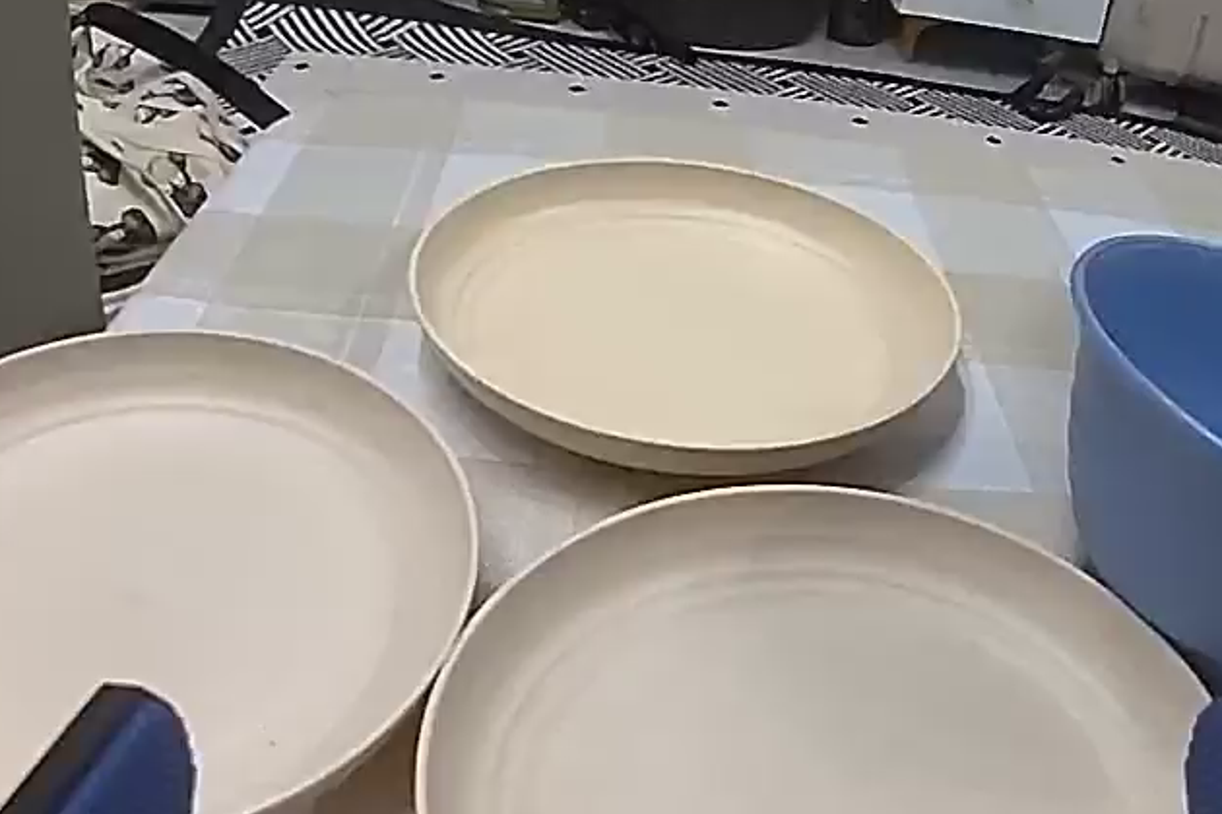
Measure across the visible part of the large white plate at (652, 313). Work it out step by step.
Real size ≈ 19.5 cm
Edges: (419, 317), (959, 317)
Size in pixels = 959 − 419 = 540 px
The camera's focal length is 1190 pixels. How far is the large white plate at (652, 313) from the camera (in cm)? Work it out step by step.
Depth = focal length × real size ÷ size in pixels = 1190 × 19.5 ÷ 540 = 43.0 cm
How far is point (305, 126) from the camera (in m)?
0.56
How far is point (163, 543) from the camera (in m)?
0.32
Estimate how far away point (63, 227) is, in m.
0.62
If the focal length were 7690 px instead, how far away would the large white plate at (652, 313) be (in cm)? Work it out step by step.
Depth = focal length × real size ÷ size in pixels = 7690 × 19.5 ÷ 540 = 277.7 cm
